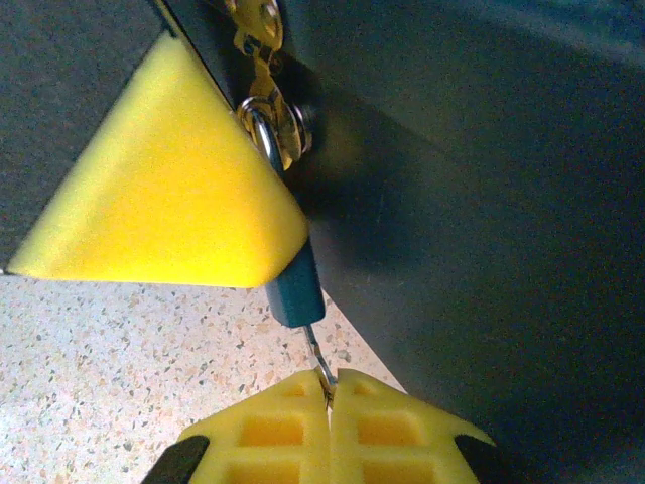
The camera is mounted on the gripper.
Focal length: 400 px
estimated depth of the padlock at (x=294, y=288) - 7.6 cm.
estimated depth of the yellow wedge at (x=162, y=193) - 5.0 cm.
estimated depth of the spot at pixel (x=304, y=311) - 7.8 cm.
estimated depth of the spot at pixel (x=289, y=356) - 15.0 cm.
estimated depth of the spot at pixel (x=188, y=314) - 17.7 cm.
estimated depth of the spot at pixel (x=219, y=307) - 17.3 cm.
